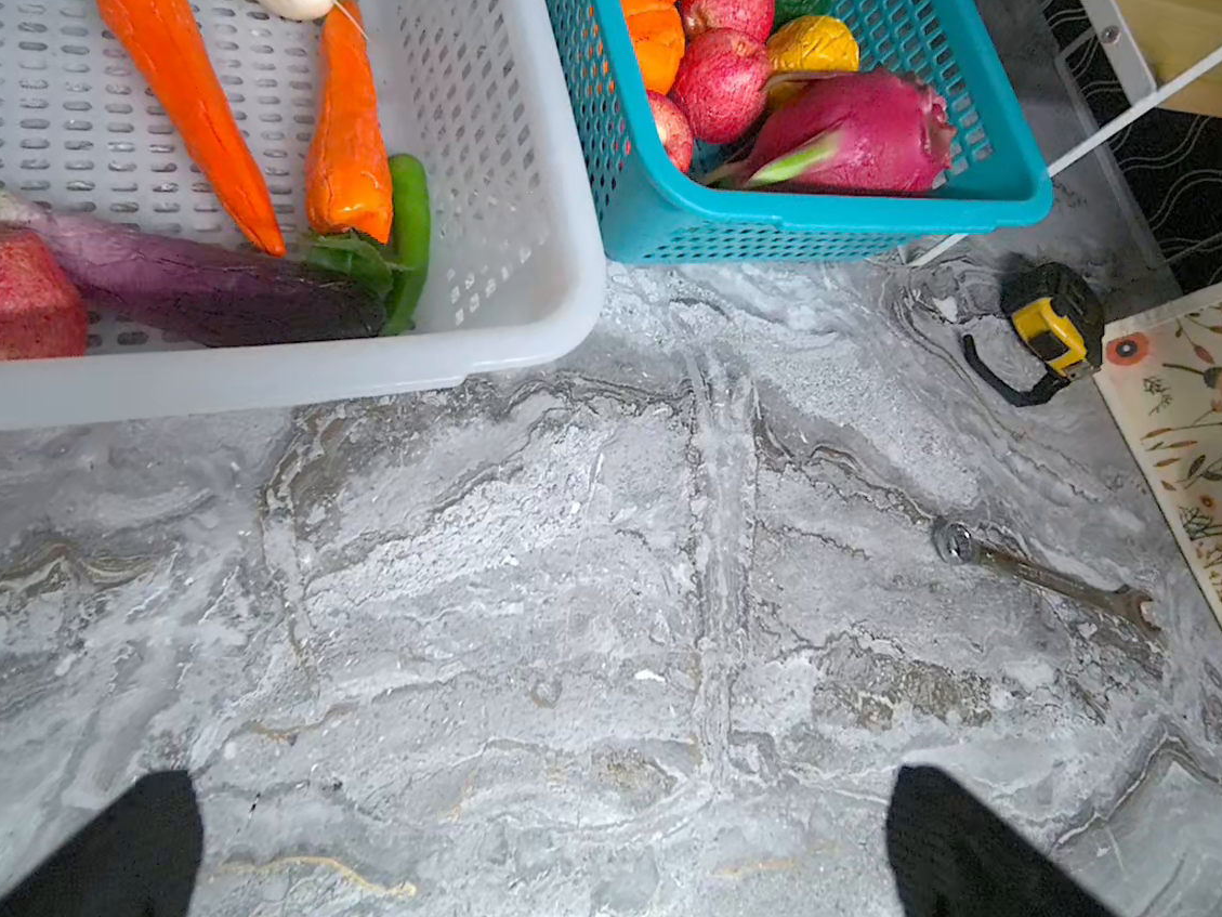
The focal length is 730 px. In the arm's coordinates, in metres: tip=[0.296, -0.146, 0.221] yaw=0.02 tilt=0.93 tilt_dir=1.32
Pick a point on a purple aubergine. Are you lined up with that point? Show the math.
Purple aubergine: pixel (211, 293)
Where the gripper would land if lowered vertically: (352, 771)
Offset right in the image ≈ -0.072 m
Offset up in the image ≈ 0.152 m
Image right, in the arm's axes = (cos(yaw), sin(yaw)) = (cos(0.02), sin(0.02)) = (1.000, 0.020)
Image up, in the arm's axes = (-sin(yaw), cos(yaw)) = (-0.020, 1.000)
Move = offset right * image right + offset up * image up = -0.072 * (1.000, 0.020) + 0.152 * (-0.020, 1.000) = (-0.075, 0.151) m
New position = tip + move = (0.296, -0.146) + (-0.075, 0.151) = (0.221, 0.005) m
Distance to move = sqrt((-0.075)^2 + 0.151^2) = 0.169 m
Lined up (within 0.02 m)? 0.169 >= 0.02, so no
